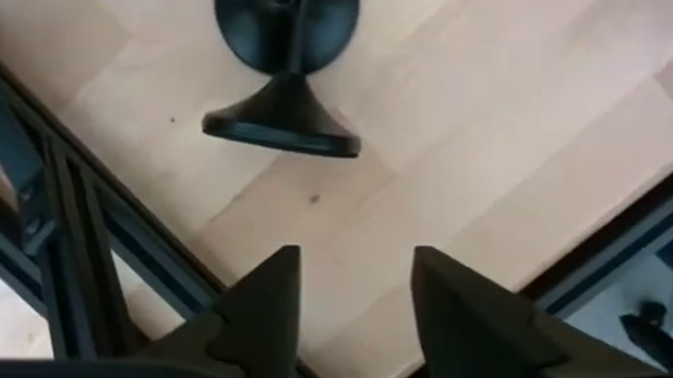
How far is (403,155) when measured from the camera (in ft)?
0.84

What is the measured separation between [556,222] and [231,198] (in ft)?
0.58

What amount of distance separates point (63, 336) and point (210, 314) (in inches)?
5.84

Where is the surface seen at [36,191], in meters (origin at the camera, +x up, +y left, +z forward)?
(-0.001, 0.135, 0.210)

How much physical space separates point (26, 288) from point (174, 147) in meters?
0.11

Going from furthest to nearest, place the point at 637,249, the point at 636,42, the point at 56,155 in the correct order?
the point at 637,249 > the point at 636,42 > the point at 56,155

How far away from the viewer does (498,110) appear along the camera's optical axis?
252 millimetres

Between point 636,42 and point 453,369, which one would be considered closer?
point 453,369

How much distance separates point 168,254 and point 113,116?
77 millimetres

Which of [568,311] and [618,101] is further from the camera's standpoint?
[568,311]

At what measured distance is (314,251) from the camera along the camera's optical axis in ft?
0.88

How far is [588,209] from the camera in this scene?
0.875 feet

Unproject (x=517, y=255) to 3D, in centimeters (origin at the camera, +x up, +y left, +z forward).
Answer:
(-3.7, -9.9, 27.2)

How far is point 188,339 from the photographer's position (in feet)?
0.21

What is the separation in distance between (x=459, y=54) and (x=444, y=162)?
0.06 m

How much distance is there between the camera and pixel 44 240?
19.8 cm

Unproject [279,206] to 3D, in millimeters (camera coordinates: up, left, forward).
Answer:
(-9, 31, 260)

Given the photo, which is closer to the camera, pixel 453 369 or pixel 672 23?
pixel 453 369

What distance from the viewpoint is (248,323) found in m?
0.07

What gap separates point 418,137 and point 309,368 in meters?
0.15

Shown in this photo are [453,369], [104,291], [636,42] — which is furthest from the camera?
[636,42]

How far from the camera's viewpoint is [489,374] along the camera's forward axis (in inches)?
2.80

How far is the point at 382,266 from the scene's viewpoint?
0.27m
